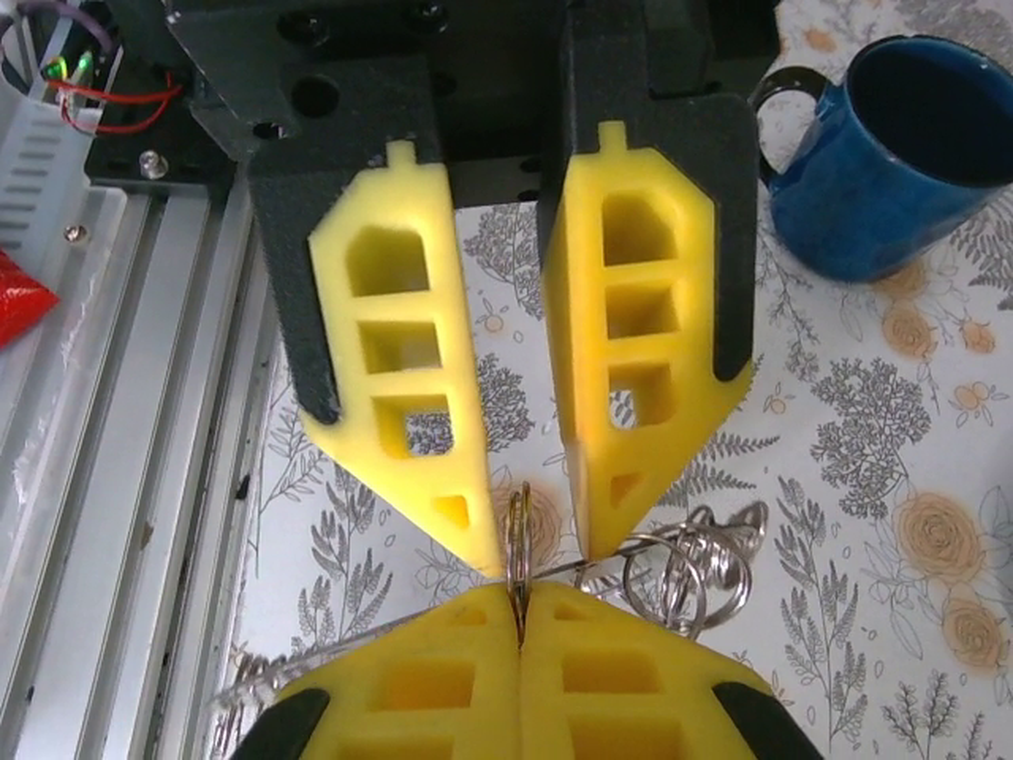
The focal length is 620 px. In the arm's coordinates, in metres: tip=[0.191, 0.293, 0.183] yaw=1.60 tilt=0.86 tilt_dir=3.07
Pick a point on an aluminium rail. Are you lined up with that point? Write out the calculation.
Aluminium rail: pixel (127, 396)
Where the gripper would land if it went straight down: (467, 638)
Offset right in the image ~ -0.152 m
Offset up in the image ~ 0.101 m
Image right, in the arm's axes = (cos(yaw), sin(yaw)) = (cos(1.60), sin(1.60)) = (-0.029, 1.000)
Image up, in the arm's axes = (-sin(yaw), cos(yaw)) = (-1.000, -0.029)
Move = offset right * image right + offset up * image up = -0.152 * (-0.029, 1.000) + 0.101 * (-1.000, -0.029) = (-0.097, -0.155) m
Target = tip + move = (0.191, 0.293) + (-0.097, -0.155) = (0.094, 0.138) m
Distance to move = sqrt((-0.097)**2 + (-0.155)**2) = 0.183 m
Lined up (within 0.02 m)? 0.183 >= 0.02, so no
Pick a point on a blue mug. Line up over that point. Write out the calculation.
Blue mug: pixel (887, 159)
Where the gripper would land if it went straight down: (467, 638)
Offset right in the image ~ 0.169 m
Offset up in the image ~ 0.179 m
Image right, in the arm's axes = (cos(yaw), sin(yaw)) = (cos(1.60), sin(1.60)) = (-0.029, 1.000)
Image up, in the arm's axes = (-sin(yaw), cos(yaw)) = (-1.000, -0.029)
Move = offset right * image right + offset up * image up = 0.169 * (-0.029, 1.000) + 0.179 * (-1.000, -0.029) = (-0.184, 0.164) m
Target = tip + move = (0.191, 0.293) + (-0.184, 0.164) = (0.007, 0.457) m
Distance to move = sqrt((-0.184)**2 + 0.164**2) = 0.246 m
Lined up before moving (within 0.02 m)? 0.246 >= 0.02, so no
